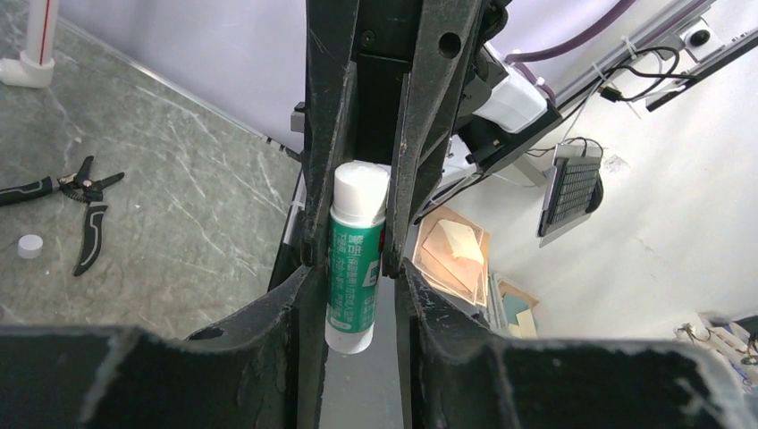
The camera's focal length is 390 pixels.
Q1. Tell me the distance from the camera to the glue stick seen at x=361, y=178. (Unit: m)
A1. about 0.112 m

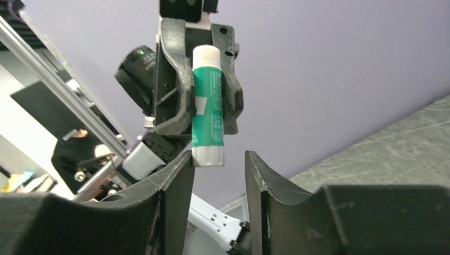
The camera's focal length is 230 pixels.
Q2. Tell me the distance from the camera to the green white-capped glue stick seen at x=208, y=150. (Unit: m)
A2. about 0.131 m

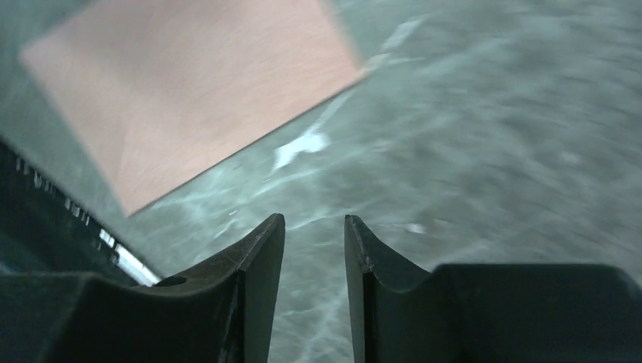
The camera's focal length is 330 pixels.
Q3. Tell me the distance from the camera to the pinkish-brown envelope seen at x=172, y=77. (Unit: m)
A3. about 0.185 m

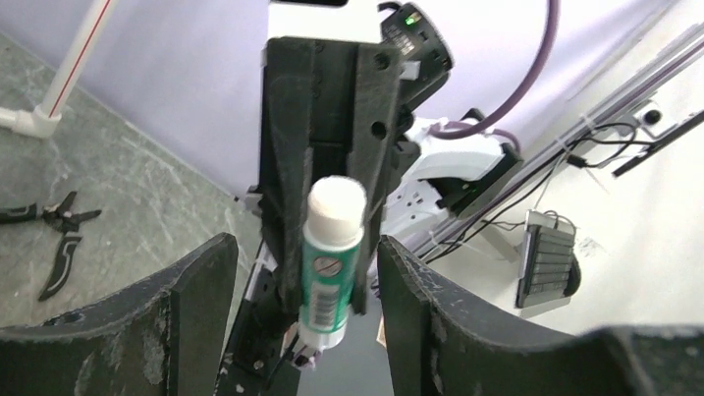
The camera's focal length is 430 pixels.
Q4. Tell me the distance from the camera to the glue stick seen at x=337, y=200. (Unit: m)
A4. about 0.128 m

